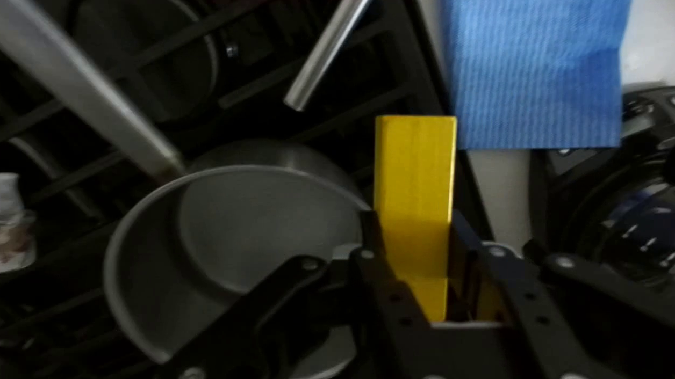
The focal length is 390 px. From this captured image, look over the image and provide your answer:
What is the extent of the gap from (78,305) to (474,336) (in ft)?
1.360

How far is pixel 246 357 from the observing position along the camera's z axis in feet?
0.279

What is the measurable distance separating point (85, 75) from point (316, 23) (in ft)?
0.528

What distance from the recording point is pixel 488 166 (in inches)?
14.86

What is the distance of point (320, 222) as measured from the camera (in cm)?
34.8

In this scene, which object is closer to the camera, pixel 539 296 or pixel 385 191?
pixel 539 296

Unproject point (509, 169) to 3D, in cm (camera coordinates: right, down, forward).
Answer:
(16.6, -1.9, 38.0)

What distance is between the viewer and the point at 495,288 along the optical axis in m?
0.104

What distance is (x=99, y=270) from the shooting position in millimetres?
382

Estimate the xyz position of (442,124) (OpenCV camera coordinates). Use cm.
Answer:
(3.9, -2.4, 14.7)

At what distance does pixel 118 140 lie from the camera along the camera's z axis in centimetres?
20.9

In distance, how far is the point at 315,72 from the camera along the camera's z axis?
0.273 meters

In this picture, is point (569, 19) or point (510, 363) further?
point (569, 19)

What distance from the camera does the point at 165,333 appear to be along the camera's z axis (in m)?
0.292

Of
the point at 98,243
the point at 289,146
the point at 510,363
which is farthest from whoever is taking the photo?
the point at 98,243

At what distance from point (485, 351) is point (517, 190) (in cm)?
33.9

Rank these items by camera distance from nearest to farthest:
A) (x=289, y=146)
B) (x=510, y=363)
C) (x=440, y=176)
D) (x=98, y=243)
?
1. (x=510, y=363)
2. (x=440, y=176)
3. (x=289, y=146)
4. (x=98, y=243)

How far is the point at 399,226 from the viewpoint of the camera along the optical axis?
5.94 inches

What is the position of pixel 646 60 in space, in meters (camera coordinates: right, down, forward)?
(0.269, -0.112, 0.343)

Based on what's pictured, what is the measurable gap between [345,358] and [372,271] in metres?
0.218

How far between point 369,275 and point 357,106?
218 millimetres

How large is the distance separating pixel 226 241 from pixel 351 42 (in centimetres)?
19.6
